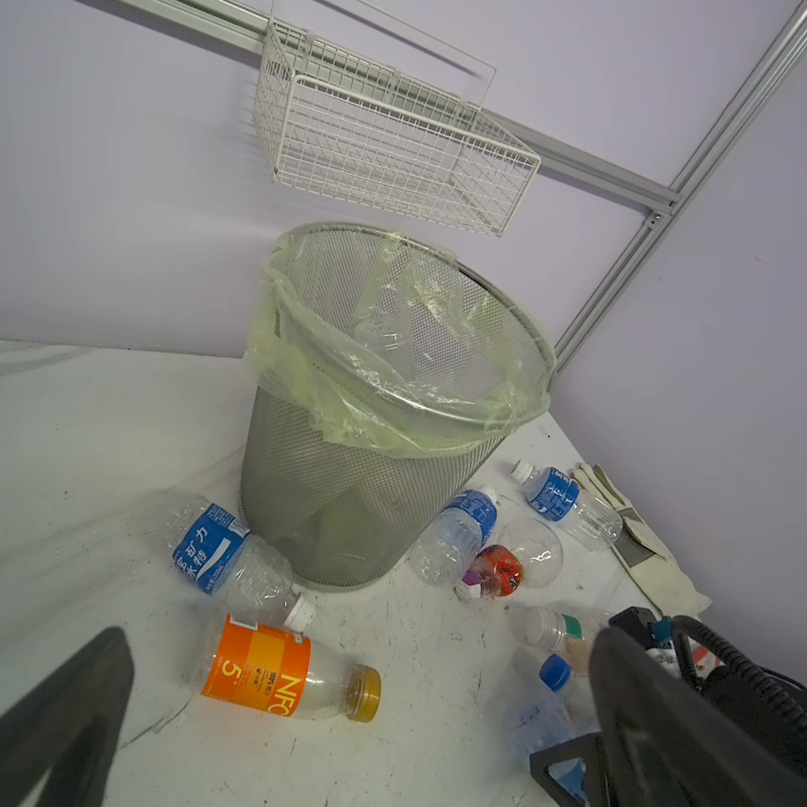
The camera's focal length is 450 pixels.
Query: If this photo were converted to a disparity image with closer points shown lighter, which would be darker, the orange-label bottle located at [262, 657] or the white-capped blue bottle located at [562, 502]?
A) the white-capped blue bottle
B) the orange-label bottle
Result: A
Query: The orange-label bottle located at [262, 657] gets reached by a sideways scan starting at the image centre if the scan goes which way, left or right?
A) left
B) right
Result: A
Query: From the point of view of a person staring straight into this camera, is the white-capped blue bottle located at [562, 502] toward their left or right?
A) right
B) left
Result: B
Query: If the orange-label bottle located at [262, 657] and the white-capped blue bottle located at [562, 502] were towed in a line straight toward the camera, would the white-capped blue bottle located at [562, 502] be in front?
A) no
B) yes
Result: A
Query: If the box drawn around the white-capped blue bottle located at [562, 502] is expanded until it covers the orange-label bottle located at [262, 657] too, which vertical edge of the box stays where it was, the right or left one?
A) left
B) right
Result: B
Query: If the photo were rotated 90 degrees clockwise, which would be further left: the orange-label bottle located at [262, 657] or the white-capped blue bottle located at [562, 502]?
A) the white-capped blue bottle
B) the orange-label bottle
Result: B
